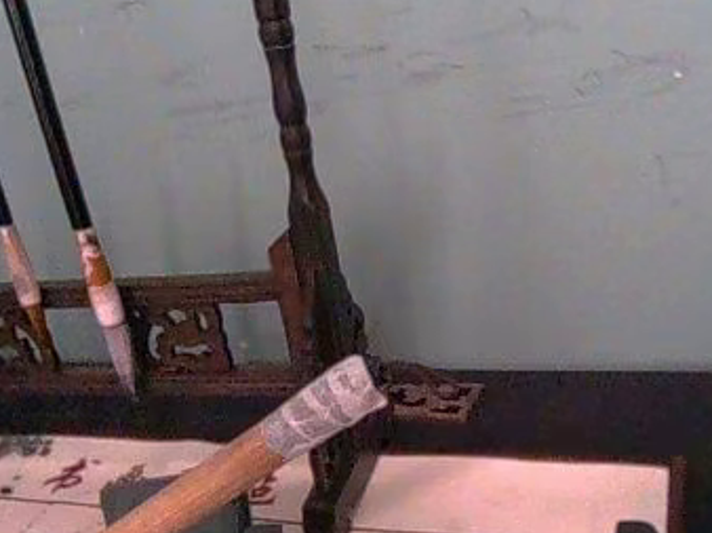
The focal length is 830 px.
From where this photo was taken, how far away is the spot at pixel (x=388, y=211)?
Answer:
About 45.2 cm.
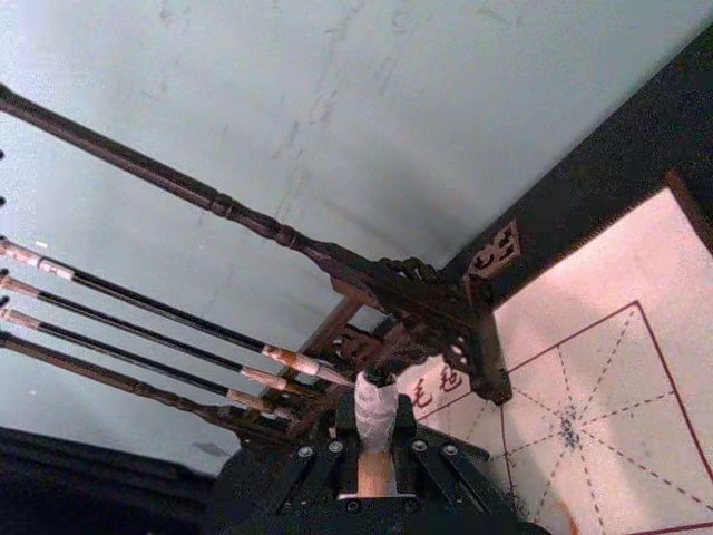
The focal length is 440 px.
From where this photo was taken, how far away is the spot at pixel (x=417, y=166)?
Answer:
About 34.6 cm.
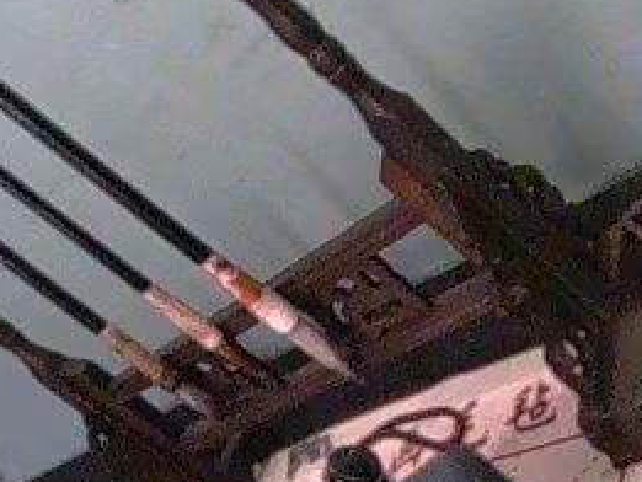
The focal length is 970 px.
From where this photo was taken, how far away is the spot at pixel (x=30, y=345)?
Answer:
About 47.2 cm.
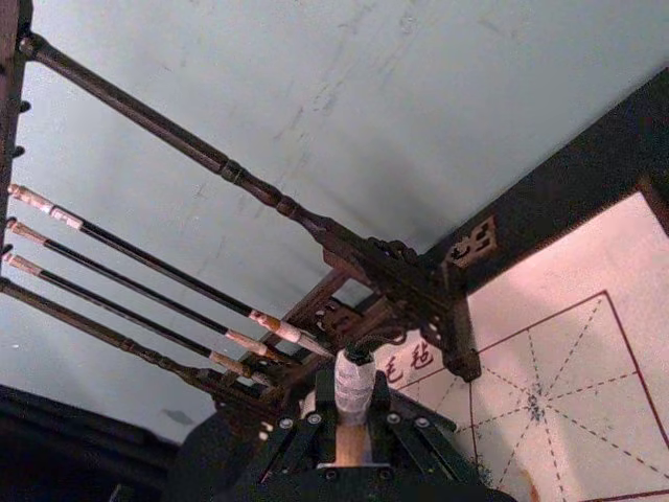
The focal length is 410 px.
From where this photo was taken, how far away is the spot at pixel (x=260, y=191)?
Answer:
About 25.6 cm.
